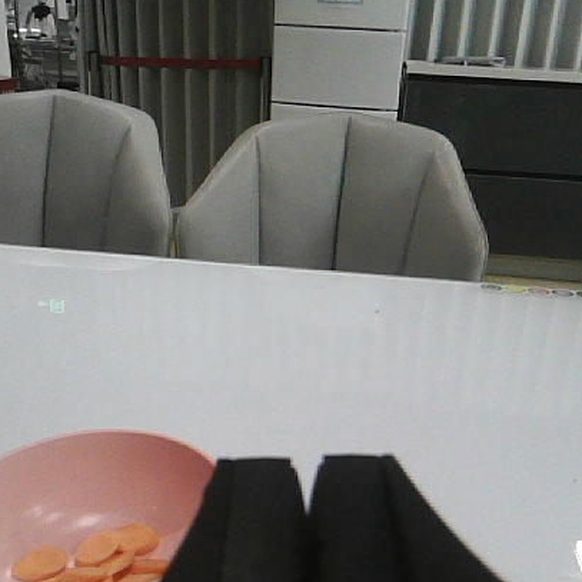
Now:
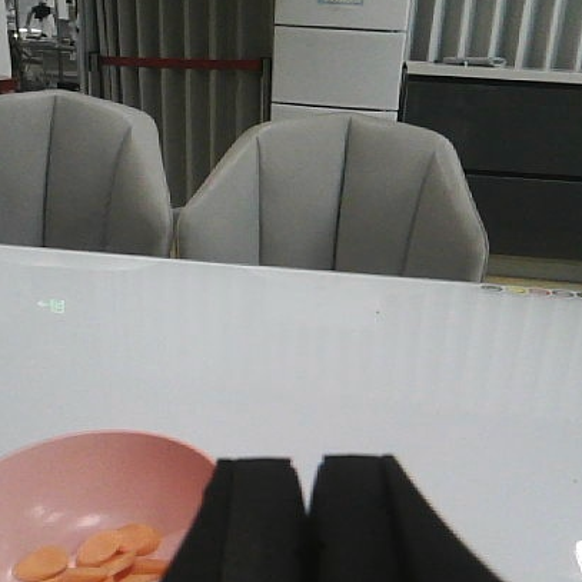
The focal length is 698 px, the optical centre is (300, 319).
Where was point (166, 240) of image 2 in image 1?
[166, 240]
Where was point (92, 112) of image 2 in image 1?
[91, 111]
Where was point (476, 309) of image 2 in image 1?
[476, 308]
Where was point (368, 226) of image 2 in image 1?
[368, 226]
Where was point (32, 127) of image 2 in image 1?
[31, 127]
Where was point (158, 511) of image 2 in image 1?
[157, 510]
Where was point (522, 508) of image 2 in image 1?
[522, 507]
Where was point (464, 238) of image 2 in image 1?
[463, 237]
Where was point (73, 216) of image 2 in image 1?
[73, 216]
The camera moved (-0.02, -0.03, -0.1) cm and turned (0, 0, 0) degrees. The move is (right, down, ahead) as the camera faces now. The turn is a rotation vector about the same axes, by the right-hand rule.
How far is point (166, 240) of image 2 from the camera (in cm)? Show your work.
Same point in image 1: (166, 240)
Lens distortion: small
Without the rotation = (166, 240) rotated by (0, 0, 0) degrees = (166, 240)
Shift in x = 166 − 166 = 0 px, too small to triangulate
Depth by eye ≈ 106.3 cm
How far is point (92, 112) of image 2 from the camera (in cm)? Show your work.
Same point in image 1: (91, 111)
Lens distortion: small
Without the rotation = (91, 111) rotated by (0, 0, 0) degrees = (91, 111)
Shift in x = 91 − 92 = -1 px, too small to triangulate
Depth by eye ≈ 115.0 cm
